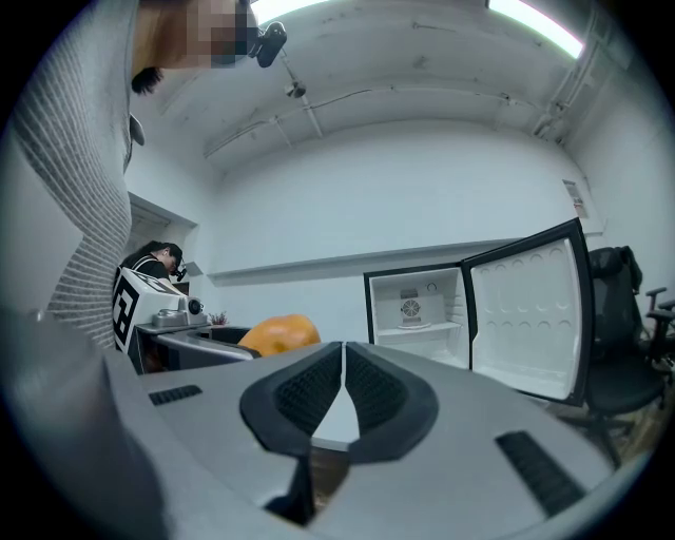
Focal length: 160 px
The camera is separated from pixel (220, 187) by 2.0 m.
Pixel (194, 254) lies at roughly 1.6 m from the camera.
From the viewpoint of this photo, pixel (353, 282) is 1.4 m away.
From where the picture was taken, pixel (322, 276) is about 1.5 m away.
In the real scene, pixel (347, 305) and pixel (301, 305) are separated by 0.4 m, point to point.
The estimated depth of pixel (314, 186) from the camera is 1.6 m.
